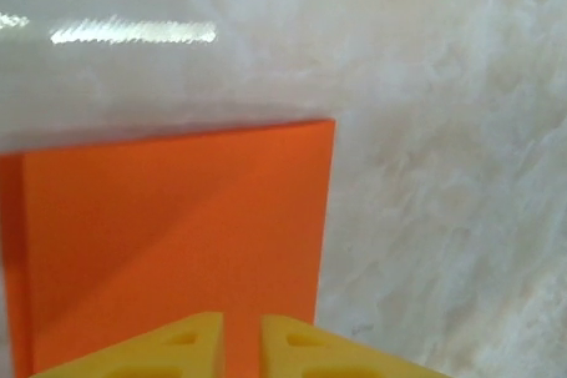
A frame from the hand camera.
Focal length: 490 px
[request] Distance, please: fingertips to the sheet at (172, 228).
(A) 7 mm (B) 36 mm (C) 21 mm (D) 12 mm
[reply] B
